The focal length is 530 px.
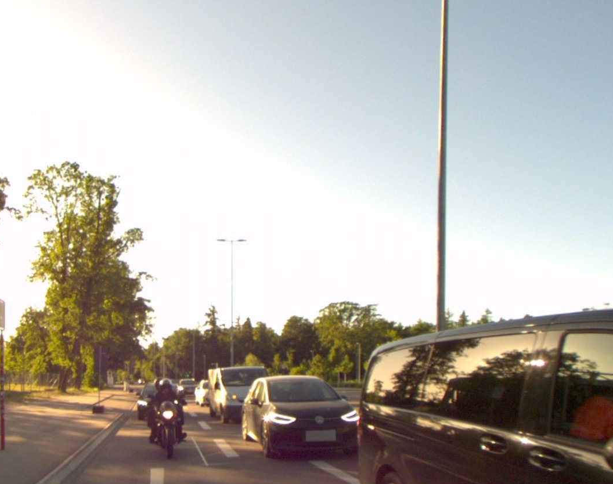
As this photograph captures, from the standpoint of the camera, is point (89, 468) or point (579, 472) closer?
point (579, 472)

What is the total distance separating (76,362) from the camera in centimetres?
5342

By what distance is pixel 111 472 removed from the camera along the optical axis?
8.51 metres

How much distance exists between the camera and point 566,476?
113 inches

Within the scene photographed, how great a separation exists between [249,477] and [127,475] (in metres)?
2.21

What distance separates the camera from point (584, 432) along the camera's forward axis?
310 cm

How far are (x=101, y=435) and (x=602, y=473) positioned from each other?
12.9 meters

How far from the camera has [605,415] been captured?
326 centimetres

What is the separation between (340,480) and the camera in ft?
26.4

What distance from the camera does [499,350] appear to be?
11.9ft

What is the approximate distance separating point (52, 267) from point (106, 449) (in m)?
39.1

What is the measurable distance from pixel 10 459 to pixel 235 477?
4.46 meters

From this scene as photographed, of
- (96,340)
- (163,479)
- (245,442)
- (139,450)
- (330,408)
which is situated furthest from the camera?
(96,340)

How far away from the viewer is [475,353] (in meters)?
3.88

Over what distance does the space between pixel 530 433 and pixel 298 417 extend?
674cm

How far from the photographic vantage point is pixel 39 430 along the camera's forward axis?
13.6 metres

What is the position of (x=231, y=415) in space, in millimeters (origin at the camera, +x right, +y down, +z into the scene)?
(-2389, 5494, 16617)

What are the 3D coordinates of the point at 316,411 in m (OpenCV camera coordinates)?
(0.17, 3.00, 9.54)

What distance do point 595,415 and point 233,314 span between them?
3864 cm

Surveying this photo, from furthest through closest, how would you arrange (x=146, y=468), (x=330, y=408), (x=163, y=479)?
(x=330, y=408) > (x=146, y=468) > (x=163, y=479)

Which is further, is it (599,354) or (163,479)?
(163,479)

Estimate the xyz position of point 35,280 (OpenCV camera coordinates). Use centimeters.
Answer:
(-2926, 315, 5336)
